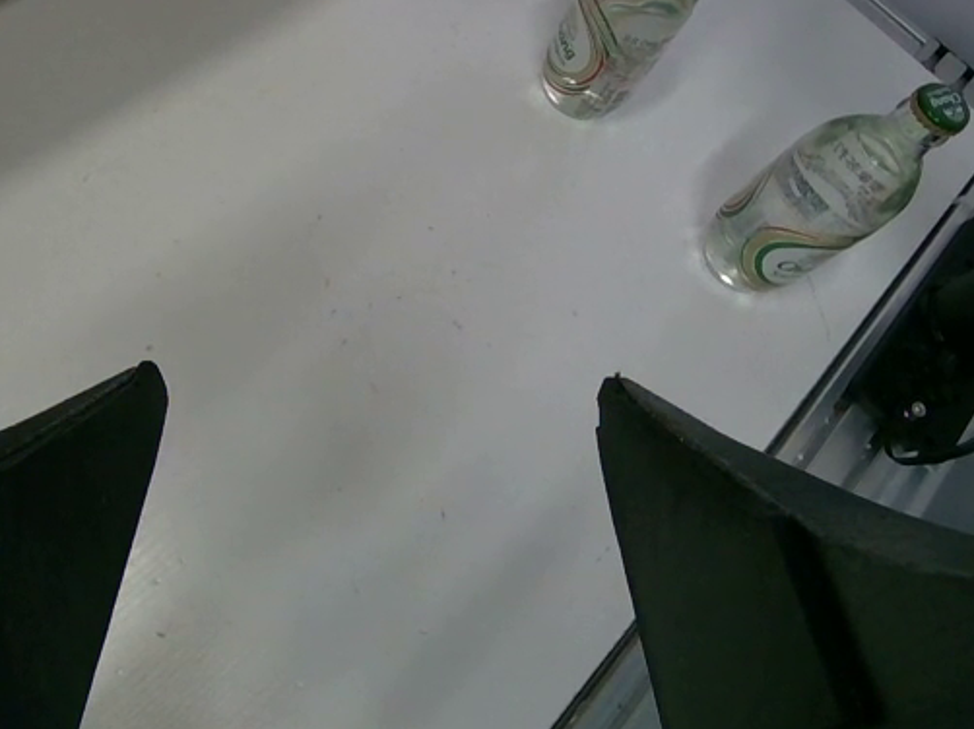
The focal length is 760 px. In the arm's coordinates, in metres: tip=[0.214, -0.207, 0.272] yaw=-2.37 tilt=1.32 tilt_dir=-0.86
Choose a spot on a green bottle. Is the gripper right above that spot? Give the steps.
Green bottle: at (848, 177)
Where the gripper would land: (295, 546)
Offset right in the picture ≈ 0.259 m
Offset up in the picture ≈ 0.173 m
Picture right, in the arm's axes = (cos(yaw), sin(yaw)) = (cos(-2.37), sin(-2.37)) = (-0.717, -0.697)
Picture up, in the arm's axes = (-sin(yaw), cos(yaw)) = (0.697, -0.717)
Move = offset right × picture right + offset up × picture up = 0.259 × (-0.717, -0.697) + 0.173 × (0.697, -0.717) = (-0.065, -0.305) m
New position = tip + move = (0.214, -0.207) + (-0.065, -0.305) = (0.149, -0.512) m
Length of the move = √((-0.065)² + (-0.305)²) = 0.312 m
Lined up (within 0.02 m)? 0.312 ≥ 0.02, so no
